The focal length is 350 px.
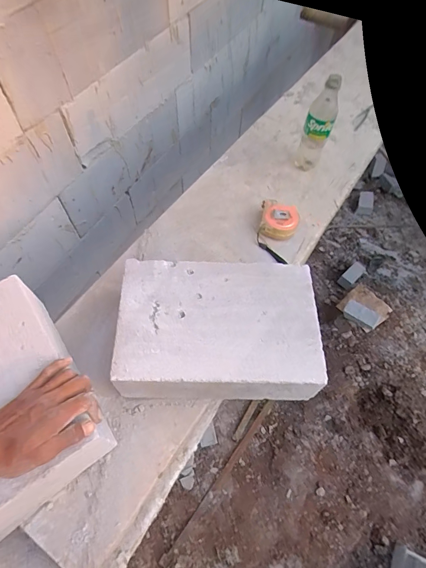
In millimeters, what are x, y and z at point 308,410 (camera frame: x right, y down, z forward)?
(586, 774, 2128)

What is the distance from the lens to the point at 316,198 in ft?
2.68

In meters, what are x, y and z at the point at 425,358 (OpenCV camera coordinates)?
(1.306, 0.456, 2.129)

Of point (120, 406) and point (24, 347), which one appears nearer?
point (24, 347)

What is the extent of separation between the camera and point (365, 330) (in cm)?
225.3

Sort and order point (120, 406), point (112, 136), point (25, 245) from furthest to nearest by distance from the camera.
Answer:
1. point (112, 136)
2. point (25, 245)
3. point (120, 406)

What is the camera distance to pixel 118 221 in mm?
1320

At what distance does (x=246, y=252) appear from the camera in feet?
2.37

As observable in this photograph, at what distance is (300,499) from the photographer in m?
1.90

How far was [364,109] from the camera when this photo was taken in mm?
1029

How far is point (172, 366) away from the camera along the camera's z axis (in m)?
0.48

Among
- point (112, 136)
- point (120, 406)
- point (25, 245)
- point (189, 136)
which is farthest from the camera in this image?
point (189, 136)

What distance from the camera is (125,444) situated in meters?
0.52

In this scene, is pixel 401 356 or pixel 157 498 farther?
pixel 401 356

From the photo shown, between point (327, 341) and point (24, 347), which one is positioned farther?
point (327, 341)

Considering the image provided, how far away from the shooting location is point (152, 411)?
21.38 inches

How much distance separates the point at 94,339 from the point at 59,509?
0.808 ft

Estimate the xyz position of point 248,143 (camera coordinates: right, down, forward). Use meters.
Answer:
(0.092, -0.361, 0.892)

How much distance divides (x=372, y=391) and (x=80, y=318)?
2005mm

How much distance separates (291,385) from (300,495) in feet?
5.83

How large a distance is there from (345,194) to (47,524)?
840 mm

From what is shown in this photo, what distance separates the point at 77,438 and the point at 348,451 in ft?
6.61
